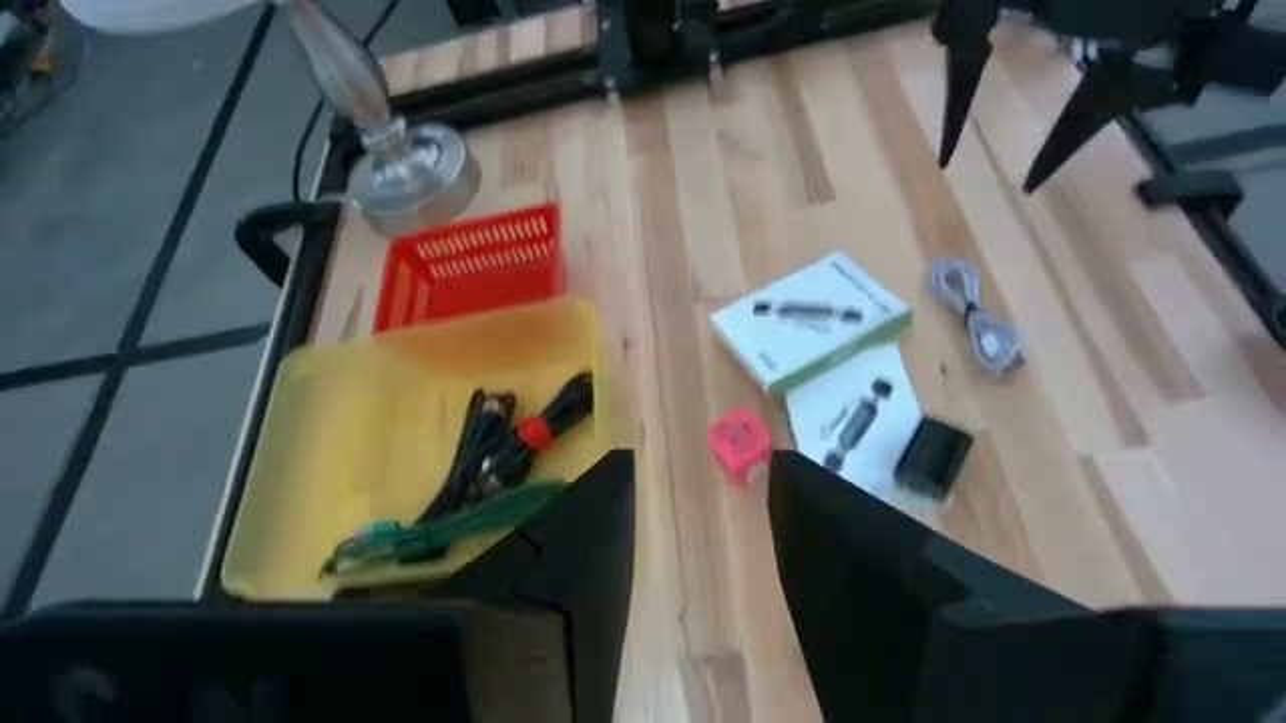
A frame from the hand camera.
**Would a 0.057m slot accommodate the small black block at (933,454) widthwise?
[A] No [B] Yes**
B

